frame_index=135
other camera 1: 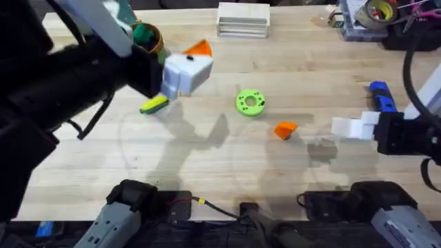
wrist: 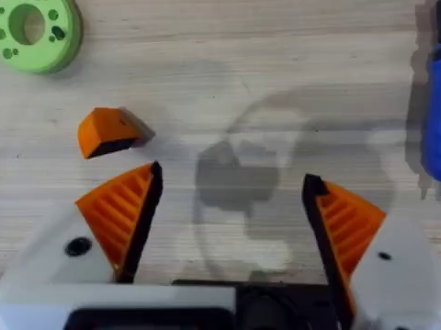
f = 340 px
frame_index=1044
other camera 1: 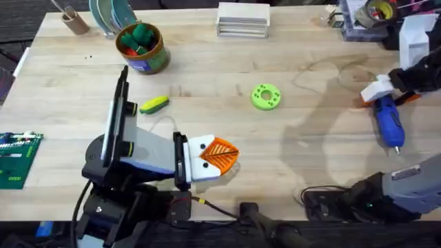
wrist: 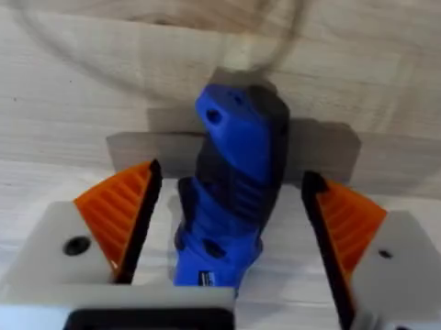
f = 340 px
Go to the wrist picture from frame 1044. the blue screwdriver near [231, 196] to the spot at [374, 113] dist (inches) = 3.5
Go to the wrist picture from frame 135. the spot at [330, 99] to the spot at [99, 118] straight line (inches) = 8.1
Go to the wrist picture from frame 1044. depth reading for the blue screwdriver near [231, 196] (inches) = 7.1
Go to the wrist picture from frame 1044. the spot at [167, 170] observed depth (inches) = 8.3
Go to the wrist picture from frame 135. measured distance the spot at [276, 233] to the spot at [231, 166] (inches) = 3.2
